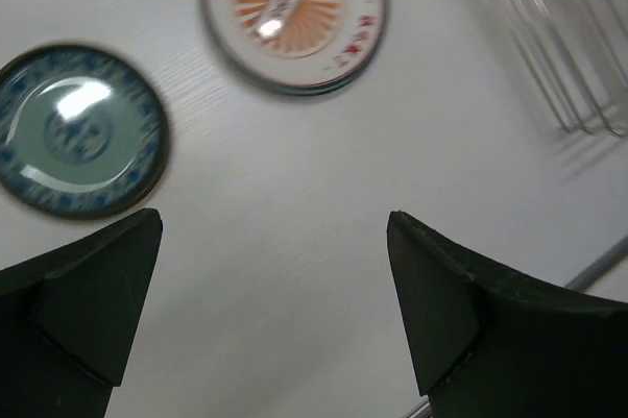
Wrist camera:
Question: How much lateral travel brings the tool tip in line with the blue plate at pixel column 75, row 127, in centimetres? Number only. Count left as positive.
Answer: 18.1

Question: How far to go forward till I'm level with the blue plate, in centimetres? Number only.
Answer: 17.4

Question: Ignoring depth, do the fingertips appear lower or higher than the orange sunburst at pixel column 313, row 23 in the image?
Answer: lower

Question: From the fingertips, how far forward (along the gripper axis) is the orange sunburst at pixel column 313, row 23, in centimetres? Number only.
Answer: 28.0

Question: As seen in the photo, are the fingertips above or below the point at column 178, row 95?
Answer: below

